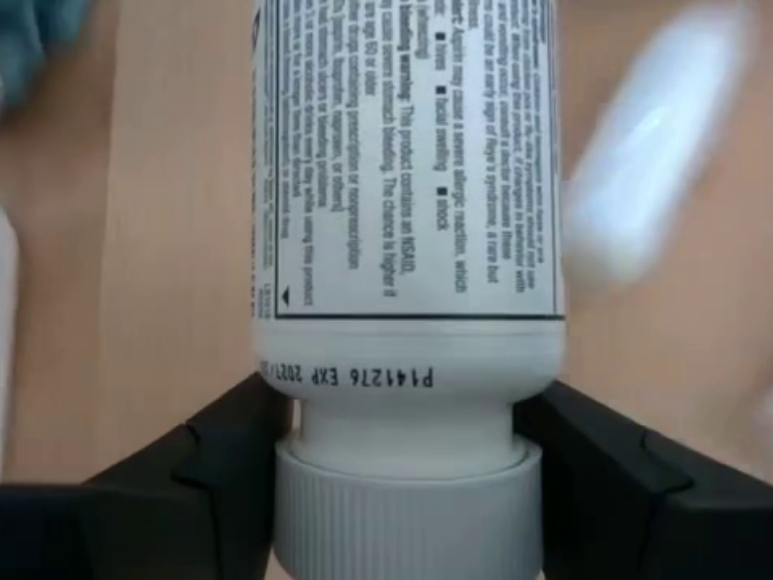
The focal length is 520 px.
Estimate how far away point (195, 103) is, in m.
0.18
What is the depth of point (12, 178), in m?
0.18
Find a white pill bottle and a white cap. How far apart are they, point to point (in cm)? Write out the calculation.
White pill bottle: at (409, 295), depth: about 7.0 cm
White cap: at (366, 529), depth: about 6.9 cm
Offset in the image plane: about 3.2 cm
Depth offset = 7.0 - 6.9 = 0.1 cm
Total distance = sqrt(offset in the image plane^2 + depth offset^2) = sqrt(3.2^2 + 0.1^2) = 3.2 cm
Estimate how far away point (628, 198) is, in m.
0.15
